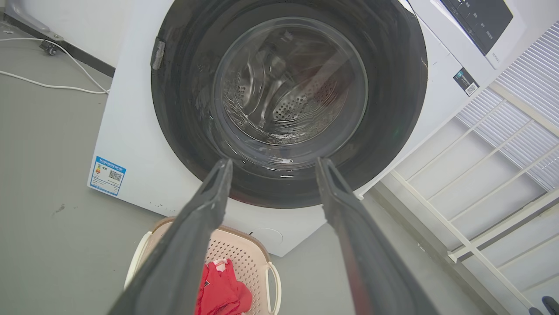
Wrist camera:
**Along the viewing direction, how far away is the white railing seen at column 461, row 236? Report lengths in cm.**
Close to 165.7 centimeters.

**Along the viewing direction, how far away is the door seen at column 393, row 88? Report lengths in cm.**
Close to 38.9 centimeters.

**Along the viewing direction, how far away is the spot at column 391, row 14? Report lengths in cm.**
Close to 32.4 centimeters.

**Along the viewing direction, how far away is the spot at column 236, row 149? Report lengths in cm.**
Close to 50.5 centimeters.

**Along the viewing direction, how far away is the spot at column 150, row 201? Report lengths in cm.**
Close to 57.0 centimeters.

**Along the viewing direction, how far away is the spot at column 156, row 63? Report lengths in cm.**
Close to 35.1 centimeters.

